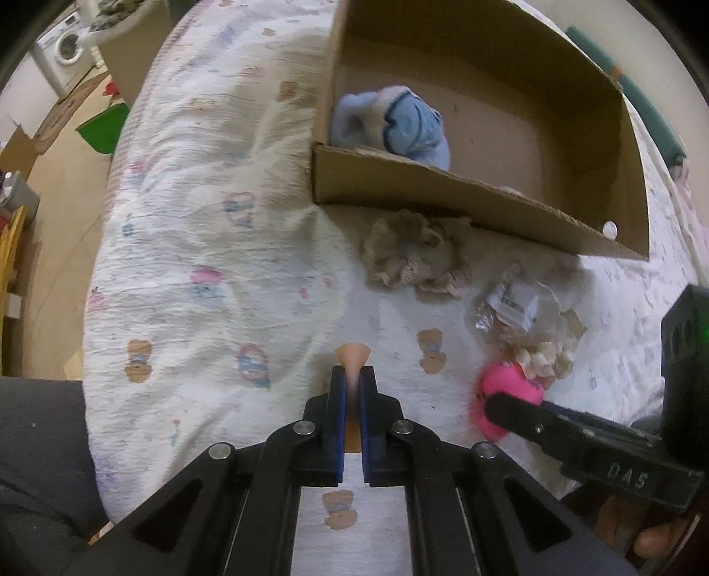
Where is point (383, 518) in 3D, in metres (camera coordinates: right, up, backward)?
(0.019, -0.127, -0.122)

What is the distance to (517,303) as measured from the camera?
6.53 inches

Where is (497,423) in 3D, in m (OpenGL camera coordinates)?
(0.083, -0.069, -0.127)

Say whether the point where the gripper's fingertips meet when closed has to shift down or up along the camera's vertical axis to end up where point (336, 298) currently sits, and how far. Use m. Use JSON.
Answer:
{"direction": "up", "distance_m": 0.037}

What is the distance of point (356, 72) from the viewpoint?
17.0cm

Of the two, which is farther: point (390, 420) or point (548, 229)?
point (548, 229)

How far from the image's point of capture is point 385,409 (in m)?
0.09

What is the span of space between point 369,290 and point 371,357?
0.04 meters

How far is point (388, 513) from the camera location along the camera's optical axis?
12.4 centimetres

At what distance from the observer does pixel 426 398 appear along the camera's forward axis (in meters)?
0.16

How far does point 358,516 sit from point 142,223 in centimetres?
22.8

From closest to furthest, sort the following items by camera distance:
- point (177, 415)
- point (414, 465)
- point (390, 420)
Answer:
point (414, 465) < point (390, 420) < point (177, 415)

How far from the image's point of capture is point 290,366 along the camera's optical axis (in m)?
0.15

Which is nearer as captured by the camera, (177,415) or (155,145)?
(177,415)

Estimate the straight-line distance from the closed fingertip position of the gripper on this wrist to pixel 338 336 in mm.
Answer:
29

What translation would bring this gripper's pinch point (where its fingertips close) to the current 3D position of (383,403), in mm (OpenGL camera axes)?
(12, -2, 39)

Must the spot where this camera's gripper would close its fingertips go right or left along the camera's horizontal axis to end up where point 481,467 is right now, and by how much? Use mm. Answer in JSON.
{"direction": "right", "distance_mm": 35}

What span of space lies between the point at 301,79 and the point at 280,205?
5.91 inches

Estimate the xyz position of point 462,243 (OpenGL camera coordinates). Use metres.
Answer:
(0.080, 0.042, -0.181)

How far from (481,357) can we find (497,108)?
0.23 meters

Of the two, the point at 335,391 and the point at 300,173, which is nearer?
the point at 335,391

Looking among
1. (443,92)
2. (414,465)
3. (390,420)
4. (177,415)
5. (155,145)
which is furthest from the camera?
(443,92)

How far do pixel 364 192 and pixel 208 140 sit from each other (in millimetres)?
144

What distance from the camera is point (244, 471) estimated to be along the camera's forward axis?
6.2 centimetres

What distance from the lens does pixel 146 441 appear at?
0.12 m

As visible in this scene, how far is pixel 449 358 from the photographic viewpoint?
16.6 cm

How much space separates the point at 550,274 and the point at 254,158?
264mm
